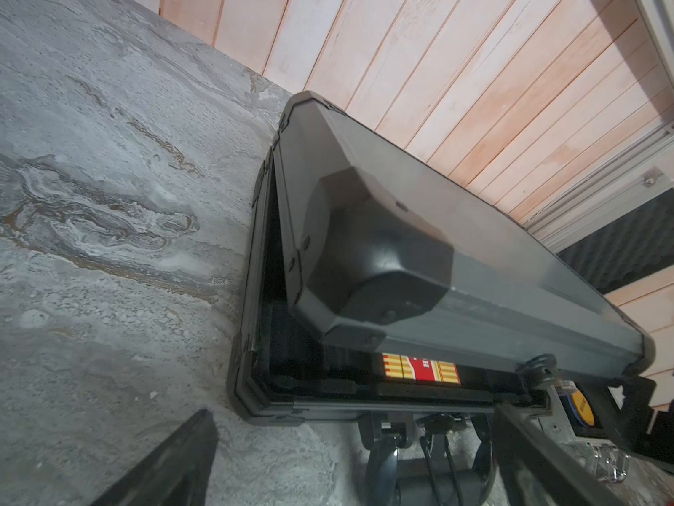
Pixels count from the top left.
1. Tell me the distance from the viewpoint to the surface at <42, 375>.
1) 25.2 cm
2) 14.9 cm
2)
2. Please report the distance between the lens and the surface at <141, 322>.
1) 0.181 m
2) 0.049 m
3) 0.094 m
1)
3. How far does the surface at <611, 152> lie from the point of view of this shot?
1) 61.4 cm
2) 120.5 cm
1)
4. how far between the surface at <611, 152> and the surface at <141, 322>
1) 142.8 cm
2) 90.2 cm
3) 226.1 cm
2)
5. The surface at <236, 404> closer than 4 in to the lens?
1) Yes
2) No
2)
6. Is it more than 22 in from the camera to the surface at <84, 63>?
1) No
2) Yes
1)
